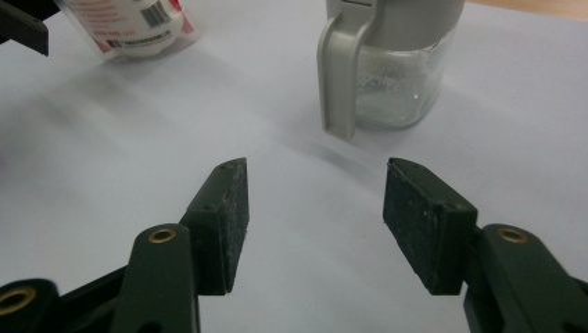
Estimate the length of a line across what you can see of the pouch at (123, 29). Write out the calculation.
True span ≈ 11.5 cm
Endpoints: (81, 29), (194, 29)
Apparent span = 194 - 81 = 113 px
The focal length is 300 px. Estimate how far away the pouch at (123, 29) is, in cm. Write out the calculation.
Depth = focal length · true span / apparent span = 300 · 11.5 / 113 = 30.5 cm
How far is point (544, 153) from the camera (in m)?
0.190
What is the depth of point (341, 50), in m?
0.155
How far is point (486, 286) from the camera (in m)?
0.065
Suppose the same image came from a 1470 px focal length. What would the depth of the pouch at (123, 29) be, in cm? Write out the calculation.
Depth = focal length · true span / apparent span = 1470 · 11.5 / 113 = 149.6 cm
